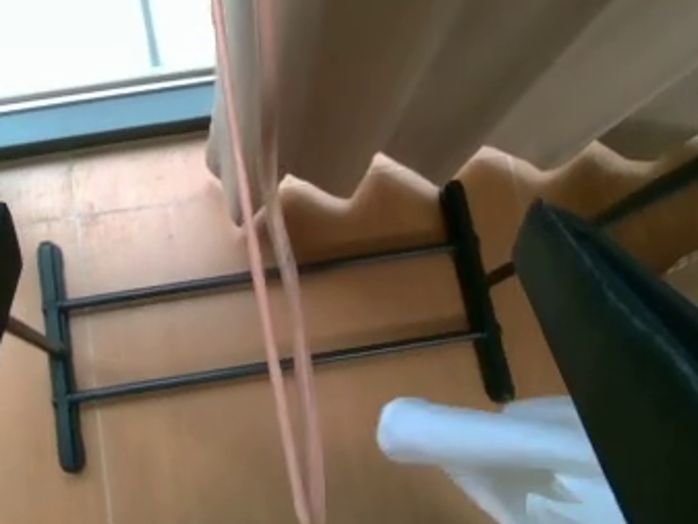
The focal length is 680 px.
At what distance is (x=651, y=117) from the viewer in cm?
121.4

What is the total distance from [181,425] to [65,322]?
271mm

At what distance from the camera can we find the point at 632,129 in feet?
4.12

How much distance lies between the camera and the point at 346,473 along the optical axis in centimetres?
115.6

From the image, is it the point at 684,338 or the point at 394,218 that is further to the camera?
the point at 394,218

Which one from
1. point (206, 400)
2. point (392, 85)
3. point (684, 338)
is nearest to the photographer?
point (684, 338)

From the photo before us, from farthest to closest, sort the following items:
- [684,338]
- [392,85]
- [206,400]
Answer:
[206,400] > [392,85] > [684,338]

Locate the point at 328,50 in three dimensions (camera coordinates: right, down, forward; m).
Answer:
(-0.027, -0.260, 0.839)

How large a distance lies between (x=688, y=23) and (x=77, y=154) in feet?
3.17

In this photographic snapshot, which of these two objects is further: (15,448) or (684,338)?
(15,448)

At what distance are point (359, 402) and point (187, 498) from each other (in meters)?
0.33

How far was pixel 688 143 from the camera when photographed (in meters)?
1.41

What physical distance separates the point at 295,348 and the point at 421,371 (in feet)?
0.74

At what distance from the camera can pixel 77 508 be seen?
1.05m

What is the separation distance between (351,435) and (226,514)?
0.805 feet

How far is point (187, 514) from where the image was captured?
1.09 meters

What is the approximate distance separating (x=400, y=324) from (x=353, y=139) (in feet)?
1.18

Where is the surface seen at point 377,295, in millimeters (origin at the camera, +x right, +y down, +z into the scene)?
(47, 58, 1248)

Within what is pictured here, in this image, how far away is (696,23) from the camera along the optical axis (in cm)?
88.3

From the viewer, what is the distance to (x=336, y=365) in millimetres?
1201

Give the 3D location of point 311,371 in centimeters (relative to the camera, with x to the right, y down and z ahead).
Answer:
(-6.7, 18.9, 118.4)

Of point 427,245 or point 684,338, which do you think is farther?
point 427,245

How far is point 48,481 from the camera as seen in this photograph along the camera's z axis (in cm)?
105.6
